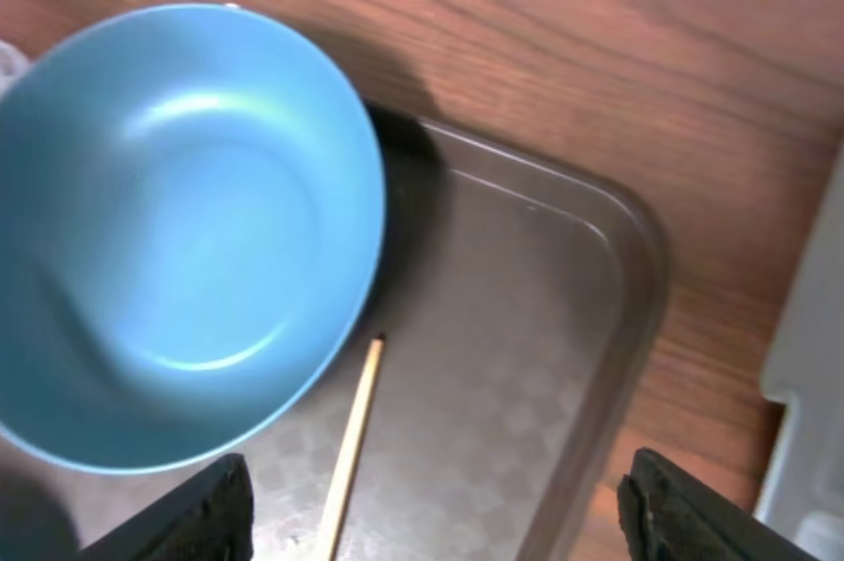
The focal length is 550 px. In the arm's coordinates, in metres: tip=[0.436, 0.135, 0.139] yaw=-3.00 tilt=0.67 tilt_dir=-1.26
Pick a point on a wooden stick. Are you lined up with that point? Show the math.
Wooden stick: pixel (335, 511)
Going straight down, the gripper lands at: (473, 456)
Gap right in the image ≈ -0.060 m
Gap up in the image ≈ -0.024 m
Image right, in the arm's axes = (cos(yaw), sin(yaw)) = (cos(-3.00), sin(-3.00)) = (-0.990, -0.141)
Image up, in the arm's axes = (-sin(yaw), cos(yaw)) = (0.141, -0.990)
Move = gap right × image right + gap up × image up = -0.060 × (-0.990, -0.141) + (-0.024) × (0.141, -0.990) = (0.056, 0.032) m
Goal = tip + move = (0.436, 0.135) + (0.056, 0.032) = (0.492, 0.167) m
Distance to move = √(0.056² + 0.032²) = 0.064 m
Lined up (within 0.02 m)? 0.064 ≥ 0.02, so no
